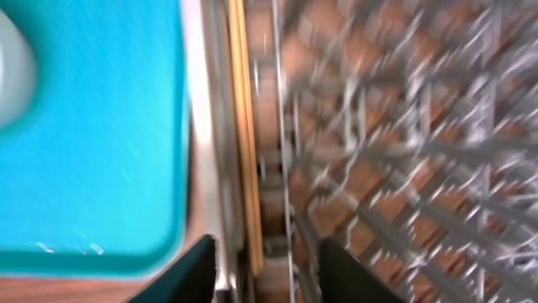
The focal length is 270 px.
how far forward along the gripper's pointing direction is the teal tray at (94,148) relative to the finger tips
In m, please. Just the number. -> 0.13
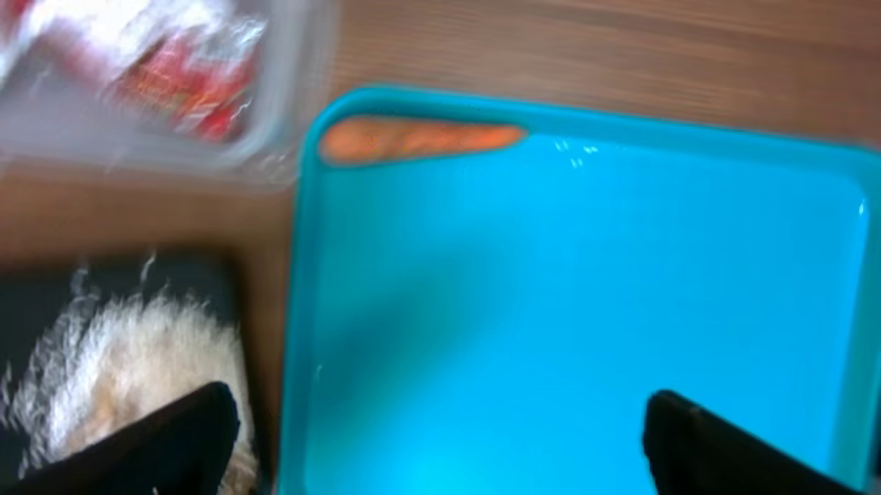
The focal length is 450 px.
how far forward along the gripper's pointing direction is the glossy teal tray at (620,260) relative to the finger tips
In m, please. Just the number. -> 0.20
